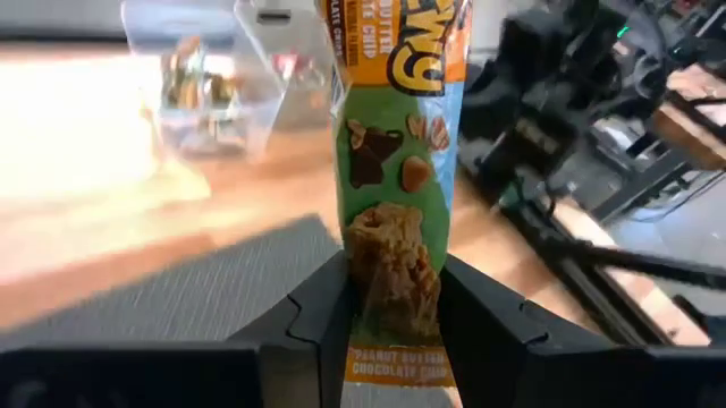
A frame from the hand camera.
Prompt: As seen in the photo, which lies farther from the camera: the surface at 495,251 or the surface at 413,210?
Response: The surface at 495,251.

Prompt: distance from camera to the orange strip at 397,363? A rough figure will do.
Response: 9 centimeters.

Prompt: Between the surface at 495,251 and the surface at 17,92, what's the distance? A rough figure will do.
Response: 60 centimeters.

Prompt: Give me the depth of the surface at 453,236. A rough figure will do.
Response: 50 centimeters.

